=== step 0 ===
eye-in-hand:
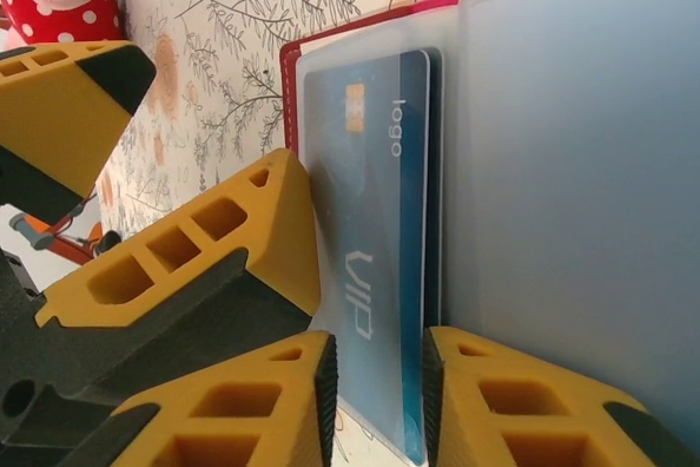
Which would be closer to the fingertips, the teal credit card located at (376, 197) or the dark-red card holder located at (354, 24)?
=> the teal credit card
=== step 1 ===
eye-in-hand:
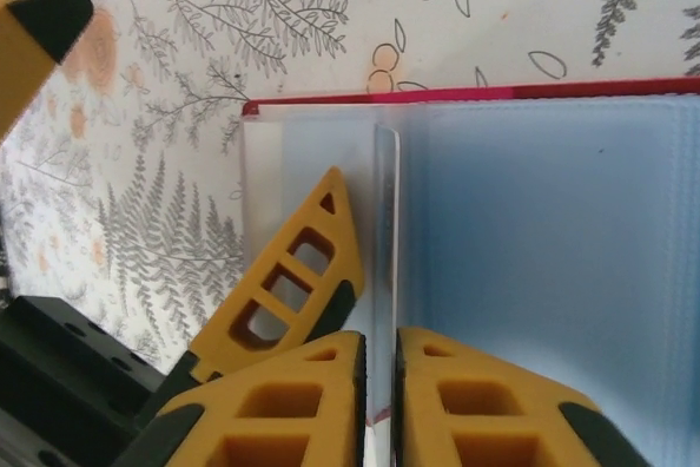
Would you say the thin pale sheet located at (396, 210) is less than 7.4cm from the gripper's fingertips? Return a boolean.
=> true
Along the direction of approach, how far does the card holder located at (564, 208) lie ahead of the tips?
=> ~1.9cm
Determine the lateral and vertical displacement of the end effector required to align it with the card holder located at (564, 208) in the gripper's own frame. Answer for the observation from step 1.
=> right 4.0cm, up 2.3cm
